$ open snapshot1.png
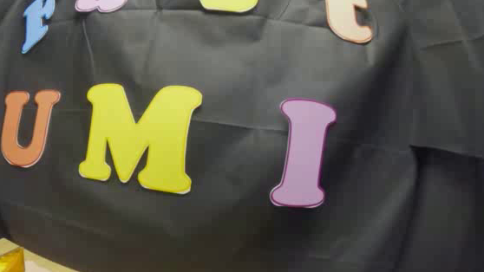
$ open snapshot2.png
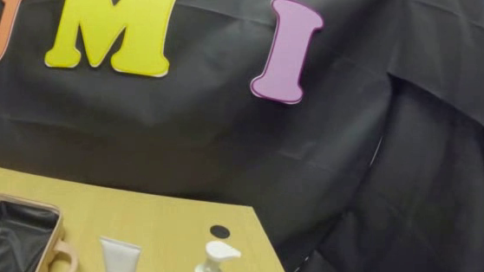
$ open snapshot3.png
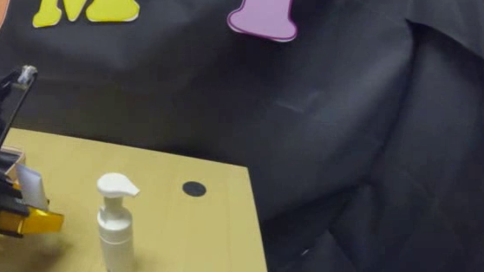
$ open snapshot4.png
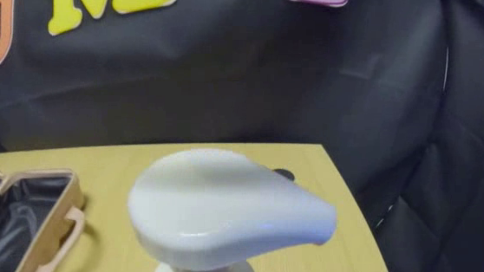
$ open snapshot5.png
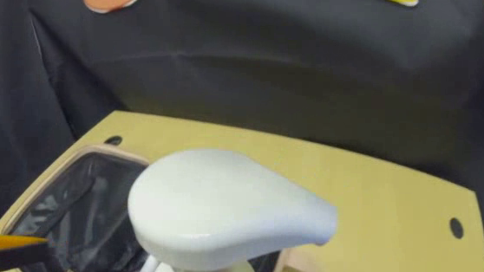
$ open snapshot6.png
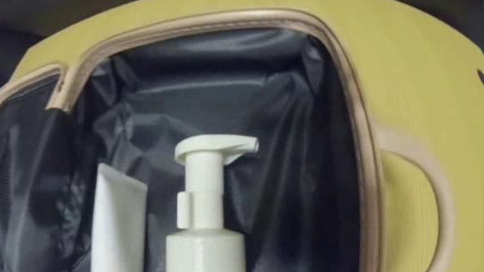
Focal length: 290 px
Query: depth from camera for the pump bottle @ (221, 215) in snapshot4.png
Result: 69mm
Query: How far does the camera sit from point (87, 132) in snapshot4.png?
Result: 707mm
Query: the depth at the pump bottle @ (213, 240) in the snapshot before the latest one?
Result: 62mm
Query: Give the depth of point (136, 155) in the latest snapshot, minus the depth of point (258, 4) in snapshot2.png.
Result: -475mm
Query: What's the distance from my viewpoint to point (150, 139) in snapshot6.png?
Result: 225mm
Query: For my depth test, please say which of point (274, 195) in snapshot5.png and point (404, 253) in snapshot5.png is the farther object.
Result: point (404, 253) in snapshot5.png
